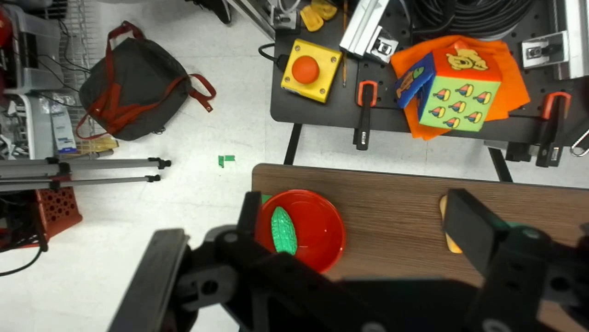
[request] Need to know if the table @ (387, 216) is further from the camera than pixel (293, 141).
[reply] Nope.
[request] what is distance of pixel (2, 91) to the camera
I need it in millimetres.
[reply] Approx. 1247 mm.
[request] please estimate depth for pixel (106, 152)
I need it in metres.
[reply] Approx. 1.553 m.
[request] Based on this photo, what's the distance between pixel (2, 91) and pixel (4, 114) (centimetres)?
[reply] Approx. 11.3 cm.
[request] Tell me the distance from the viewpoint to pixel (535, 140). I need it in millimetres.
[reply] Approx. 529 mm.
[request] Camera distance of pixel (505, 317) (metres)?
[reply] Approx. 0.072 m.
